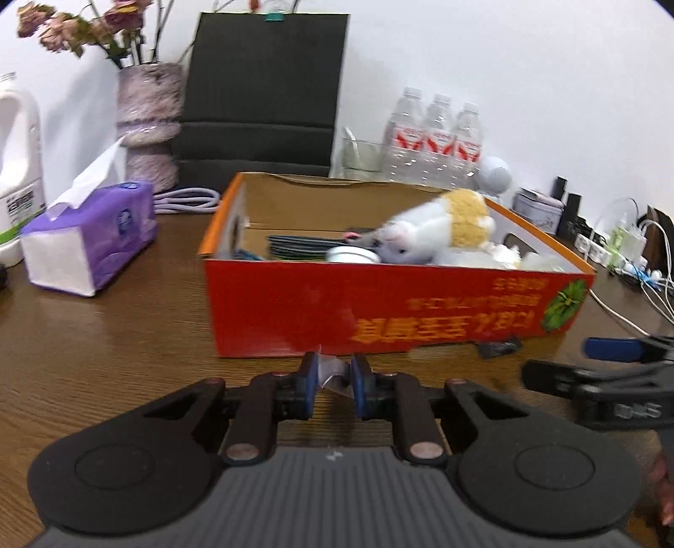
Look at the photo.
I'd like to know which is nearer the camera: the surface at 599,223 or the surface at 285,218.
the surface at 285,218
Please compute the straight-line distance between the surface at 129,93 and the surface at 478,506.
24.0 inches
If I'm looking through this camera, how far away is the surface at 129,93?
14.6 inches
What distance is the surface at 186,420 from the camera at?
2.6 inches
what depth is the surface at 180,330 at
8.1 inches
